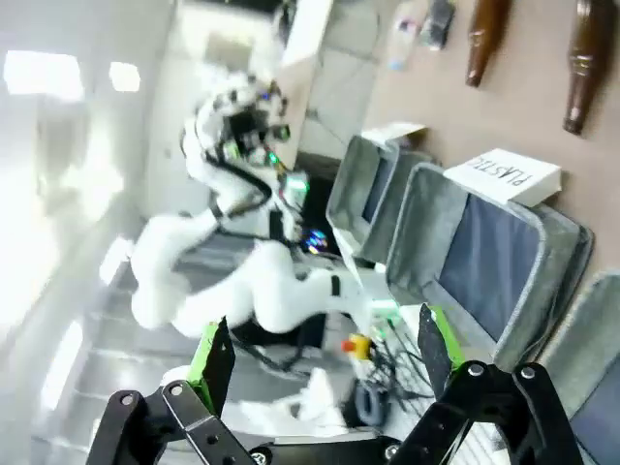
**Question:** Which of the spot at column 488, row 72 and the spot at column 562, row 335 is at the front, depth-wise?
**Answer:** The spot at column 562, row 335

**Question:** Which of the spot at column 532, row 81 or the spot at column 480, row 90 is the shorter distance from the camera?
**Answer:** The spot at column 532, row 81

**Question:** 90mm: is the spot at column 570, row 321 farther than that from the camera? Reply YES or NO.
**Answer:** YES

**Question:** How do the spot at column 402, row 298 and the spot at column 606, row 256 compare, which is closer to the camera?
**Answer:** The spot at column 606, row 256

**Question:** How far is it from the spot at column 570, row 321 over to the spot at column 562, row 335?
**Answer:** ~14mm

**Question:** Please determine how far apart the spot at column 480, row 90 and the spot at column 488, row 72 are.
**Answer:** ~33mm

**Question:** What distance is there between the spot at column 402, row 298 and the spot at column 532, row 81?
**Answer:** ~371mm

